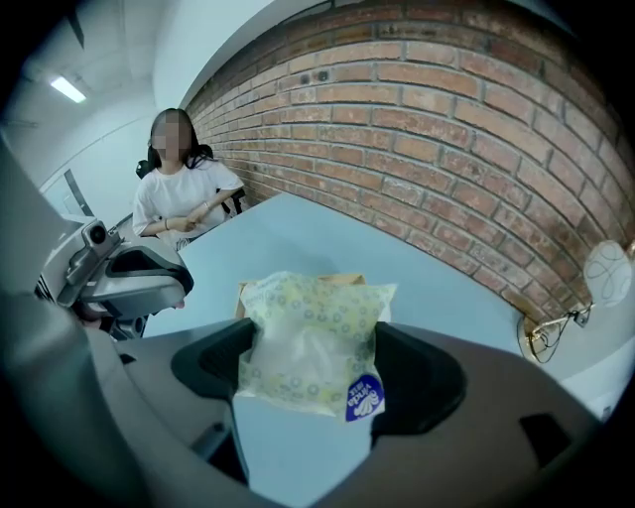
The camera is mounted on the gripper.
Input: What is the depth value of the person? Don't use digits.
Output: Fifty-nine centimetres.
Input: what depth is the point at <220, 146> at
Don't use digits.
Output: Eighty-nine centimetres.
